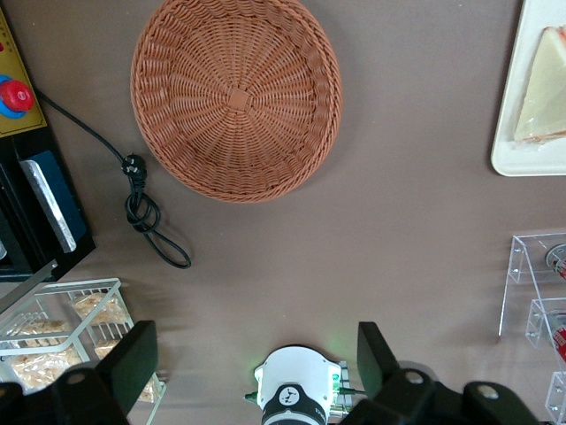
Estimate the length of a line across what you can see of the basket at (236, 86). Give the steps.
Physical span ≈ 28.9 cm
Edges: (133, 101), (340, 101)
Span in the image = 340 - 133 = 207 px
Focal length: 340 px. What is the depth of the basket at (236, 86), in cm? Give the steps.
Depth = focal length × physical span / span in the image = 340 × 28.9 / 207 = 47.5 cm
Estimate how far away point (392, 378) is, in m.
0.107
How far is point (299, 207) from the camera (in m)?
0.584
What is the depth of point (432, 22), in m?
0.452
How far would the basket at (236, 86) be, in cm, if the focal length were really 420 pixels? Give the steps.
Depth = focal length × physical span / span in the image = 420 × 28.9 / 207 = 58.6 cm
